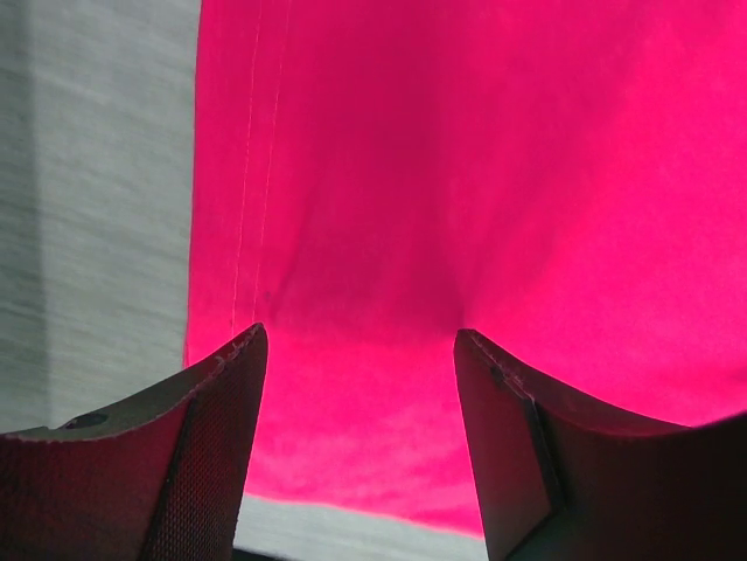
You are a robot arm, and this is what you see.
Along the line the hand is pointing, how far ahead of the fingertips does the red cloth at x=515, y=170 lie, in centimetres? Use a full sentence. Only counting the approach direction, the red cloth at x=515, y=170 is forward of the fingertip plane by 2.6cm.
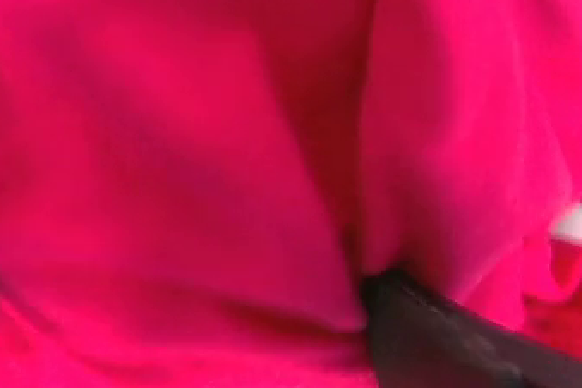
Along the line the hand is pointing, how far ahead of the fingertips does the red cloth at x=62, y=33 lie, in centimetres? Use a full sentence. Only counting the approach direction, the red cloth at x=62, y=33 is forward of the fingertip plane by 1.2cm.
